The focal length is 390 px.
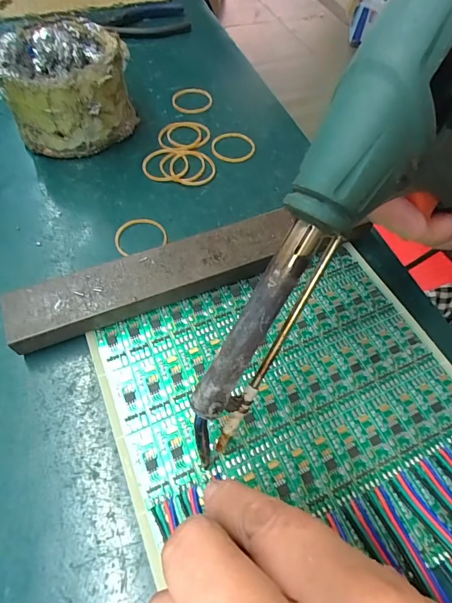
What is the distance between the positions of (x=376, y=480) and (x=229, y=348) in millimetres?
91

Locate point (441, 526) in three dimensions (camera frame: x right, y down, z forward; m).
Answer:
(0.089, 0.092, 0.164)

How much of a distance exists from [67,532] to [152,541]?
0.117 ft

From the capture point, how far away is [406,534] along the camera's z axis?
162mm

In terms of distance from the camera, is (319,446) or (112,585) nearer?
(112,585)

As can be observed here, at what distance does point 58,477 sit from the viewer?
0.567ft

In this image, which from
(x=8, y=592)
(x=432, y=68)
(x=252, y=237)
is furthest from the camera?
(x=252, y=237)

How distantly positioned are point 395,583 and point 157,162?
26.3 cm

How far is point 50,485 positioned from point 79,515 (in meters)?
0.02

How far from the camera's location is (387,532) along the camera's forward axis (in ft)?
0.53

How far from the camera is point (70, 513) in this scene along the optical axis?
0.545 feet

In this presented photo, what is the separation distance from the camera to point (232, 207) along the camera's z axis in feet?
0.84

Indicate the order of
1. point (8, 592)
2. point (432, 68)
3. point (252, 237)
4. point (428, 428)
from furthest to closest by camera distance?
point (252, 237) → point (428, 428) → point (8, 592) → point (432, 68)

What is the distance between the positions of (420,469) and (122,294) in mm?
162

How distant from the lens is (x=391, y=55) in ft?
0.39

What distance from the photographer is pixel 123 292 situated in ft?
0.66

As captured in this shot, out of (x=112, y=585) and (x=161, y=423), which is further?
(x=161, y=423)

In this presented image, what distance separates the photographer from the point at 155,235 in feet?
0.81

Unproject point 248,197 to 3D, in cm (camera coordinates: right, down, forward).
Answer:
(1.6, -7.2, 26.3)

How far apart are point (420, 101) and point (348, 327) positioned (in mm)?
119

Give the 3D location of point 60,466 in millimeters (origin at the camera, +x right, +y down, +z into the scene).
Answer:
(-74, 73, 176)

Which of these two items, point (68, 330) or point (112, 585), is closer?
point (112, 585)

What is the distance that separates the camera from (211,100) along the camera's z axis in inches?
12.38
